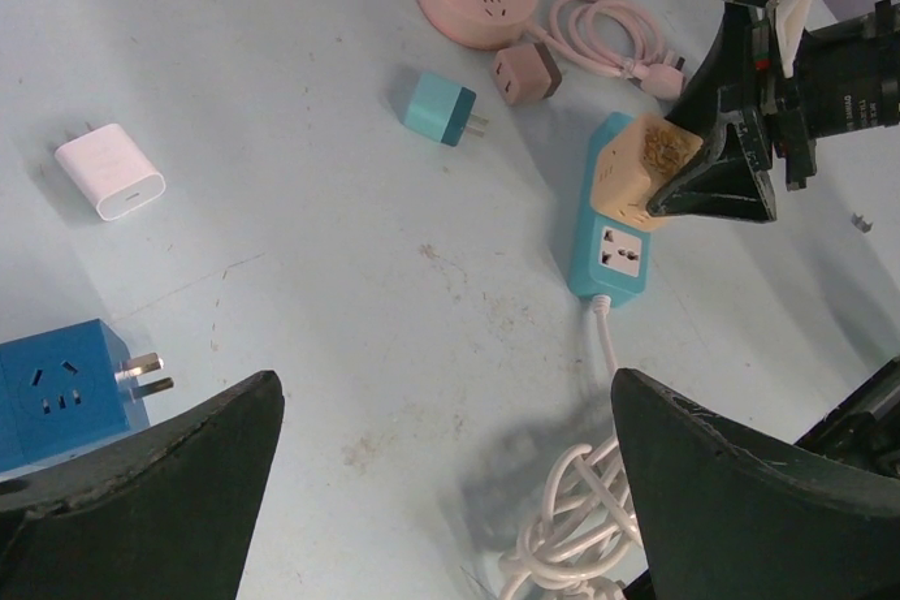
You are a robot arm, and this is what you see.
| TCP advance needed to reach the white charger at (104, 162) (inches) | 7.9 |
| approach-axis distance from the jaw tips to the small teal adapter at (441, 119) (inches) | 11.4 |
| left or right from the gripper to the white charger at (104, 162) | left |
